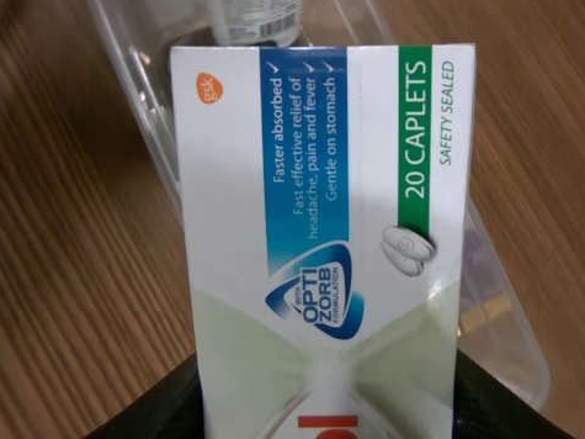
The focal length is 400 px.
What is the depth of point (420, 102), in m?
0.066
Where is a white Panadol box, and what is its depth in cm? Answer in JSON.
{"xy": [324, 131], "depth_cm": 6.7}
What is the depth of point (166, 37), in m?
0.287
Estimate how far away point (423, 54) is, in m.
0.065
